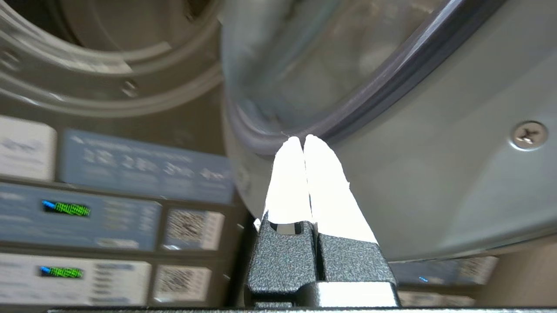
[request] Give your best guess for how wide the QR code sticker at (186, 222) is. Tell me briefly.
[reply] Best guess: 0.065 metres.
